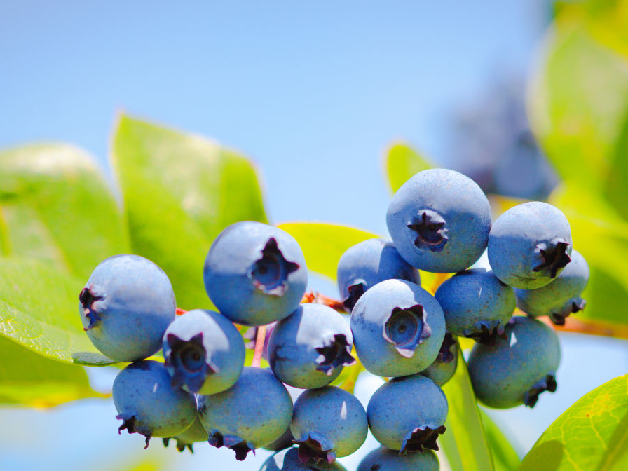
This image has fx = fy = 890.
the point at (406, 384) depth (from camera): 12cm.
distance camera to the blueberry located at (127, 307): 12cm.
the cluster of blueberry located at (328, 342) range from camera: 12cm.
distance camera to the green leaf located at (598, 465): 14cm.
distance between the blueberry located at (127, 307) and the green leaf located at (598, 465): 7cm.
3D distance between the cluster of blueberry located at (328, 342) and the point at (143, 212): 5cm.
